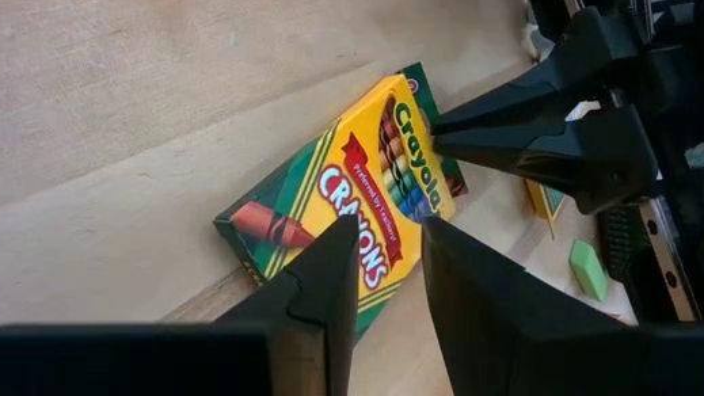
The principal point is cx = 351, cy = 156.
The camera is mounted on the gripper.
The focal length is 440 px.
- In the camera's frame, with x right, y down, z forward, what is the (x, y, z) position of the green eraser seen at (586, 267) in millimeters?
= (178, 84, 329)
